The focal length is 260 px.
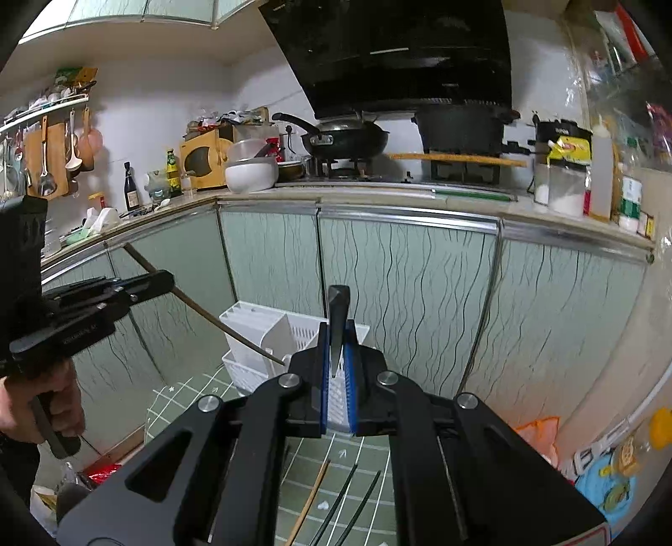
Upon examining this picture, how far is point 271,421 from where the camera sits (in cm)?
6.1

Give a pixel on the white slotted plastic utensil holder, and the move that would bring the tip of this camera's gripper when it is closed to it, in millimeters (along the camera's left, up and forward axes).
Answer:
(269, 332), offset (95, -58, 236)

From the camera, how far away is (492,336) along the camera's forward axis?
1.697ft

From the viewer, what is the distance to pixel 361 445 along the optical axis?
0.35 meters

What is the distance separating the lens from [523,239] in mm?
413

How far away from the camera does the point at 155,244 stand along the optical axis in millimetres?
693

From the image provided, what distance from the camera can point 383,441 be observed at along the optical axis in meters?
0.35

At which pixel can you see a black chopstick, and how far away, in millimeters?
(338, 324), 109 millimeters

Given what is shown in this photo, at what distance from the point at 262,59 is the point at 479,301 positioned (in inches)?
65.23

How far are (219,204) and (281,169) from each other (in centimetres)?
26.4

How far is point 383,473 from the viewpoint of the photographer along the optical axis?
296mm

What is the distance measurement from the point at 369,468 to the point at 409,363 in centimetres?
42.6

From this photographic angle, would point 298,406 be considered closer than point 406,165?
Yes

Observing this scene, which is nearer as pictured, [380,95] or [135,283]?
[135,283]

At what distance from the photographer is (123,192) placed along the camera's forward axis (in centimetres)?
92.7

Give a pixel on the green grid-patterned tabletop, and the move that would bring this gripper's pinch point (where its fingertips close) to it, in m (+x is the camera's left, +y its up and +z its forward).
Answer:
[189, 395], offset (0.305, -0.232, 0.307)

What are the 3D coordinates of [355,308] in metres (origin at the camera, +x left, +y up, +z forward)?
(-0.064, -0.113, 0.724)

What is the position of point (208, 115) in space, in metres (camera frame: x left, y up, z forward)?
(0.638, 0.781, 1.038)

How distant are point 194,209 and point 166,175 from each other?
58.0 cm

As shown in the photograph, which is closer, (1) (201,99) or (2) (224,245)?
(2) (224,245)
